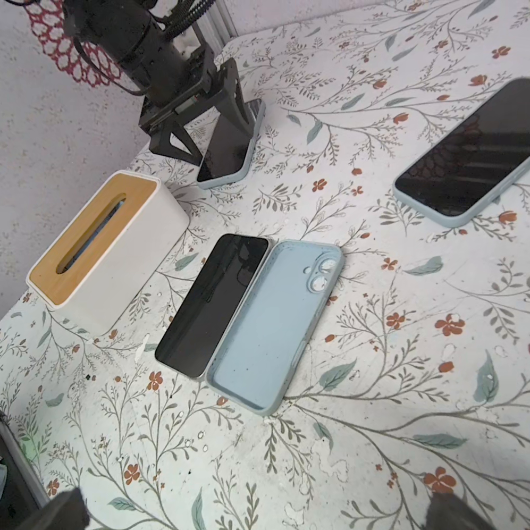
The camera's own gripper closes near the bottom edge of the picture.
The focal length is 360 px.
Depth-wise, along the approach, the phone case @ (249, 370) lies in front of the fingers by 18.6 centimeters.
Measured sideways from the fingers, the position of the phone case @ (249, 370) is 0.9 centimeters to the left.
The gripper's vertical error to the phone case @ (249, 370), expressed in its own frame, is 8.7 centimeters down.
